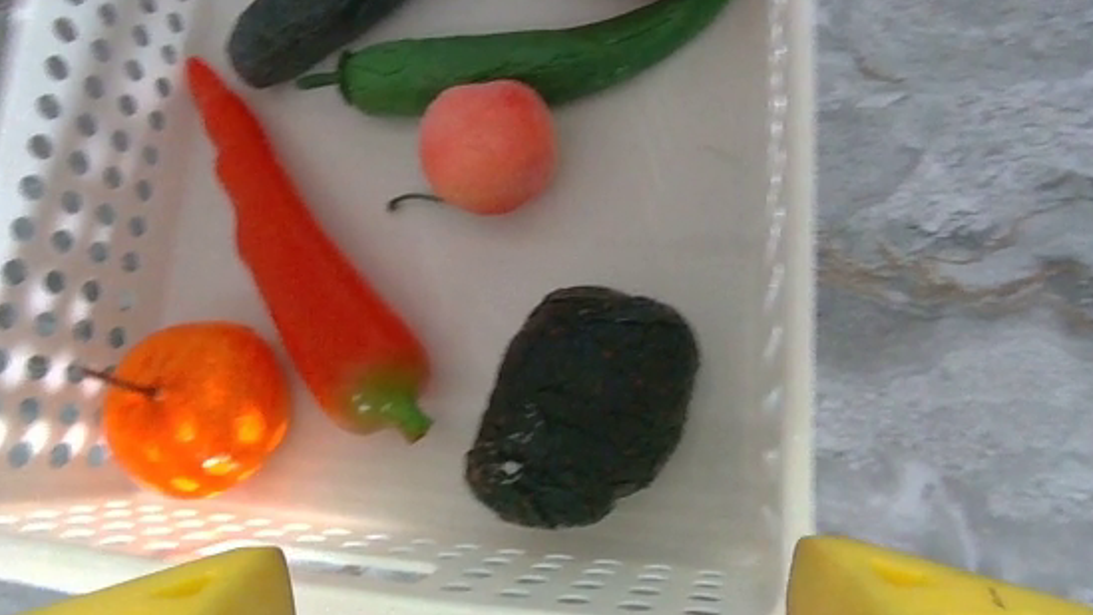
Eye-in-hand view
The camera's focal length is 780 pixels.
Given the food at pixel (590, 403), is the small orange fruit at pixel (200, 395) left or right of it in the image?
A: left
B: right
A
The food wider than 0.9 inches?
A: Yes
B: No
A
Is the small orange fruit at pixel (200, 395) narrower than a width of 1 inch?
A: Yes
B: No
B
